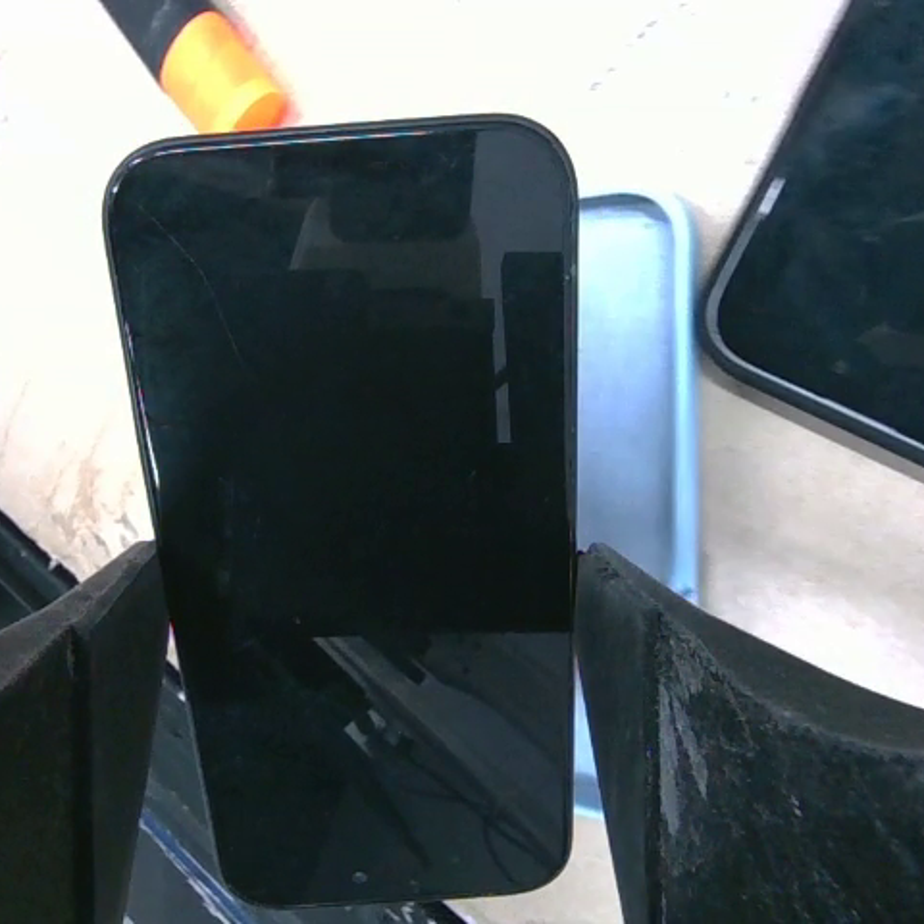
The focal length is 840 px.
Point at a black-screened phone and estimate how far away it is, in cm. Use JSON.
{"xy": [347, 258], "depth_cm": 12.4}
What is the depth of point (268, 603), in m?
0.143
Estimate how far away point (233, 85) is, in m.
0.221
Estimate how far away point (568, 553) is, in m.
0.139
